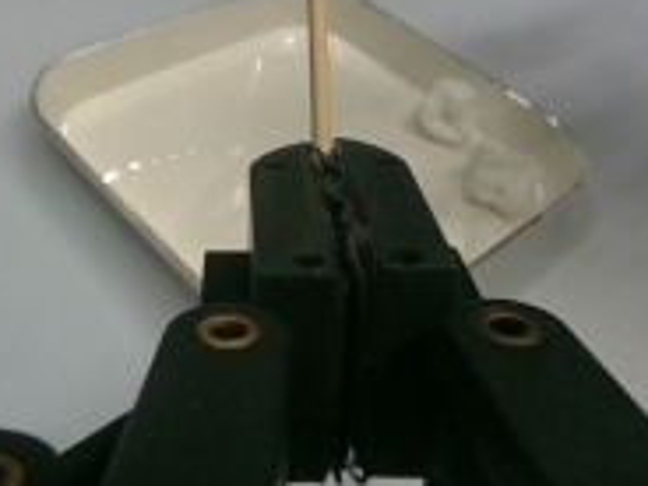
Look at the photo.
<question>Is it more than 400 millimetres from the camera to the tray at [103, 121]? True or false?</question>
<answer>False.</answer>
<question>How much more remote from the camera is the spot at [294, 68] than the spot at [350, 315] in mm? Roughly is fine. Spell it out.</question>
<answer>Two hundred twenty-two millimetres.</answer>
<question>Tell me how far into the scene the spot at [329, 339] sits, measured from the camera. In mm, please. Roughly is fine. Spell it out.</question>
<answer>Seventy-nine millimetres.</answer>
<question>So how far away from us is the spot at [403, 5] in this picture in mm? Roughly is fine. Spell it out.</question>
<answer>Three hundred fifty-five millimetres.</answer>
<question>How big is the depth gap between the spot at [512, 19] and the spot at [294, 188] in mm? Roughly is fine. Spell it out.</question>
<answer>Two hundred sixty-eight millimetres.</answer>
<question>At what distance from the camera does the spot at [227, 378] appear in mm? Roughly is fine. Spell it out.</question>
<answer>Sixty-six millimetres.</answer>
